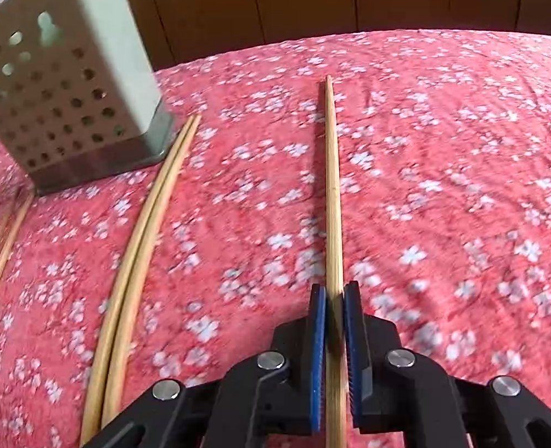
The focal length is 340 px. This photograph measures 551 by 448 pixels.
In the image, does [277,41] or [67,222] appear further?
[277,41]

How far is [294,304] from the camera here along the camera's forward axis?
13.4 centimetres

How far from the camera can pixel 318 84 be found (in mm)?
233

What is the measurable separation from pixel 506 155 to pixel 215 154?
175 mm

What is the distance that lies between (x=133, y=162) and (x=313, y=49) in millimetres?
181

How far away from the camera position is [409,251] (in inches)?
5.34

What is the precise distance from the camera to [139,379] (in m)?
0.13

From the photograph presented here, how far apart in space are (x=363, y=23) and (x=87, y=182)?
1303 mm

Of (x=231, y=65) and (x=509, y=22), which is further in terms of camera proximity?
(x=509, y=22)

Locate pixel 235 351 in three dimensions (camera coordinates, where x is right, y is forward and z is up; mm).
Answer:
(-17, 127, -50)

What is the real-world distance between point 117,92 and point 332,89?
145 millimetres

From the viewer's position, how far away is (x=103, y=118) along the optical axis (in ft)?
0.60

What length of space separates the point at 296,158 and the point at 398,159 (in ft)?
0.19

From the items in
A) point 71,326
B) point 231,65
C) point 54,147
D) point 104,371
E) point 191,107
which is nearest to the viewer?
point 104,371

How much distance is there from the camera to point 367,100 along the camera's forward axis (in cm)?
21.0

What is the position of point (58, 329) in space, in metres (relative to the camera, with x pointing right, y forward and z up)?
(-0.120, 0.150, -0.056)

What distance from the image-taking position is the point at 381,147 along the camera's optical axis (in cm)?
17.9

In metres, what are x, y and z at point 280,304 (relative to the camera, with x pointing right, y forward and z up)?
(0.001, 0.135, -0.033)

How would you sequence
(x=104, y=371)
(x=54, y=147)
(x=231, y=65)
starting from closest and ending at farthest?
(x=104, y=371) → (x=54, y=147) → (x=231, y=65)

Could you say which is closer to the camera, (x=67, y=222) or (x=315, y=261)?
(x=315, y=261)

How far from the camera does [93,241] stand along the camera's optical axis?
182 millimetres

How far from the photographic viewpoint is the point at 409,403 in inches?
2.43

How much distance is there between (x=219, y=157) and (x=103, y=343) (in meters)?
0.12
